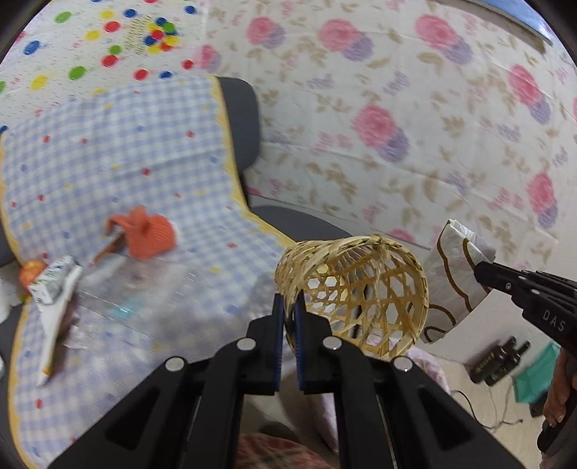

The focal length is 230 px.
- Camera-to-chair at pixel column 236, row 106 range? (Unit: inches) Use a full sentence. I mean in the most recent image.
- Looking through the camera, the chair at pixel column 236, row 106 is about 19.2 inches away.
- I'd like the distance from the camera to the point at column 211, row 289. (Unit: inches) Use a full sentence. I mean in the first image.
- The point at column 211, row 289 has a depth from the camera of 11.5 inches.
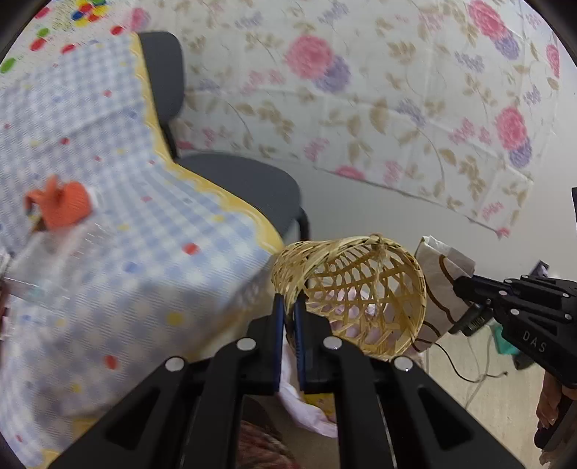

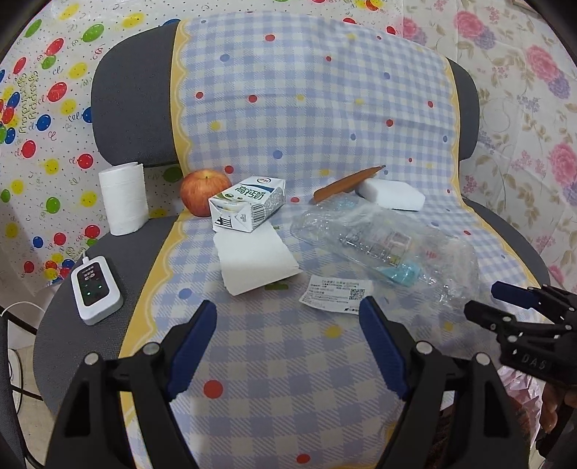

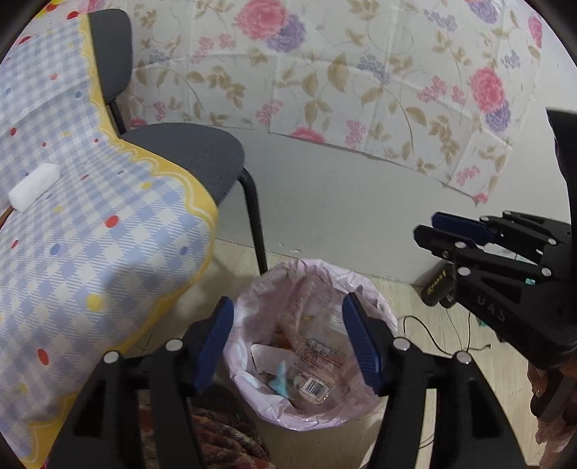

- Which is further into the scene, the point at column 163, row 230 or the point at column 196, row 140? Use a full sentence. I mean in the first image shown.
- Depth comparison of the point at column 163, row 230 and the point at column 196, row 140: the farther is the point at column 196, row 140.
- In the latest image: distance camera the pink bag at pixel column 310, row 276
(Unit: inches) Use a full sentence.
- The distance between the camera and the pink bag at pixel column 310, row 276 comes out to 15.2 inches.
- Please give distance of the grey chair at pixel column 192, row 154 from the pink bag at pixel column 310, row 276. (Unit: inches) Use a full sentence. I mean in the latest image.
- The distance from the grey chair at pixel column 192, row 154 to the pink bag at pixel column 310, row 276 is 10.6 inches.
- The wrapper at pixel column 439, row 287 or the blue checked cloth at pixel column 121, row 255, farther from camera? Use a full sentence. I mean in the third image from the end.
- As for the wrapper at pixel column 439, row 287 and the blue checked cloth at pixel column 121, row 255, the farther away is the blue checked cloth.
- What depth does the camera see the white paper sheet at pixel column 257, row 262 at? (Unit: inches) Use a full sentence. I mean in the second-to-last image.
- The estimated depth of the white paper sheet at pixel column 257, row 262 from the camera is 9.5 inches.
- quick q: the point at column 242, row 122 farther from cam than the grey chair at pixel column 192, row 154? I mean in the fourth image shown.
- Yes
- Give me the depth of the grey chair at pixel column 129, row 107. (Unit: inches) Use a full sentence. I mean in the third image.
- The camera is separated from the grey chair at pixel column 129, row 107 by 10.2 inches.
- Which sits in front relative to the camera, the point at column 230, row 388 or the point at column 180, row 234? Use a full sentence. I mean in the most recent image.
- Comparing how far the point at column 230, row 388 and the point at column 180, row 234 are from the camera, the nearer is the point at column 180, row 234.
